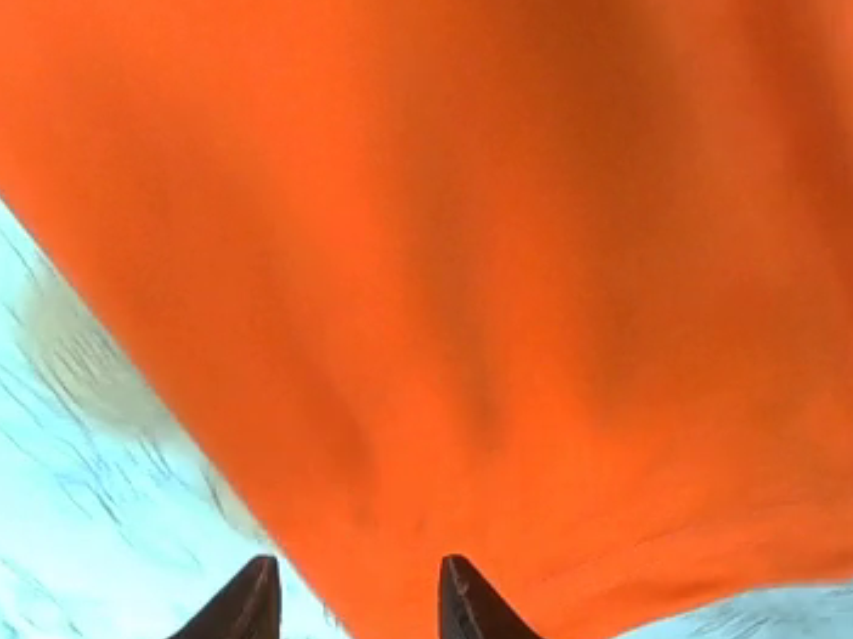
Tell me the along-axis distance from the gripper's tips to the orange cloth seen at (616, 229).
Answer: roughly 4.3 cm
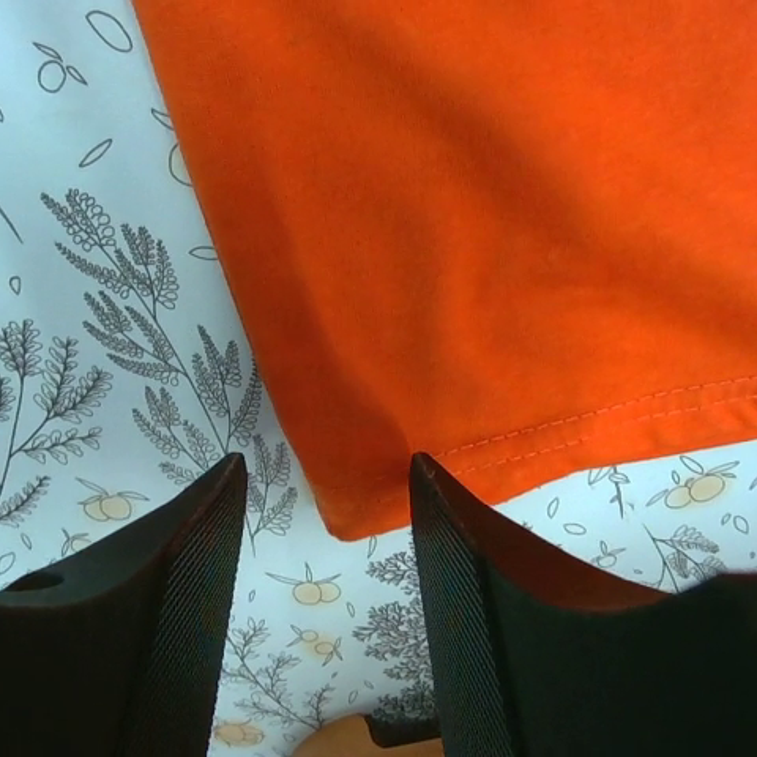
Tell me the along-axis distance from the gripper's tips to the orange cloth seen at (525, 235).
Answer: roughly 2.6 cm
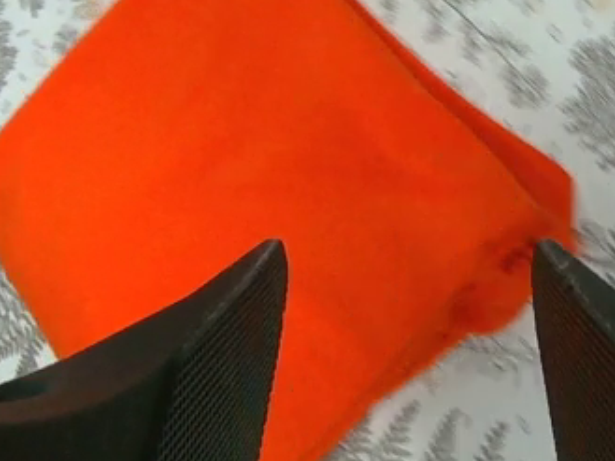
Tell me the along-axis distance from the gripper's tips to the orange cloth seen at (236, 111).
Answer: roughly 14.2 cm
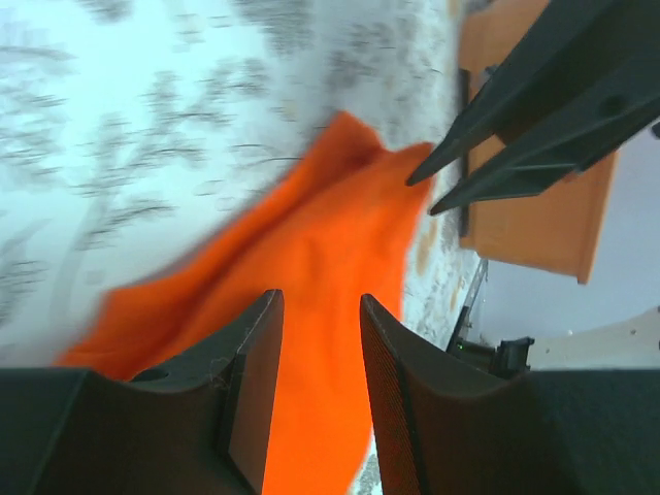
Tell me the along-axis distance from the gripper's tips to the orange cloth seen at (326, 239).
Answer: roughly 4.3 cm
